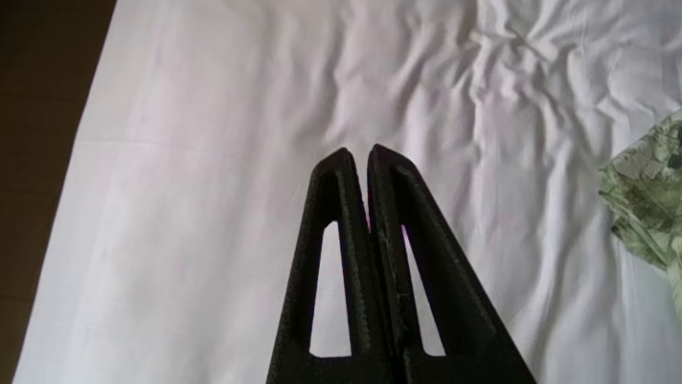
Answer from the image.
Tell me the distance from the viewpoint to pixel (555,301).
a) 51 cm
b) 26 cm
a
Tell me the distance from the viewpoint to pixel (536,250).
a) 106 cm
b) 26 cm
c) 52 cm
d) 215 cm
c
Tell me the distance from the viewpoint to pixel (64,303).
a) 49 cm
b) 23 cm
a
Tell me the distance from the viewpoint to pixel (529,38).
a) 60 cm
b) 90 cm
c) 27 cm
d) 40 cm
a
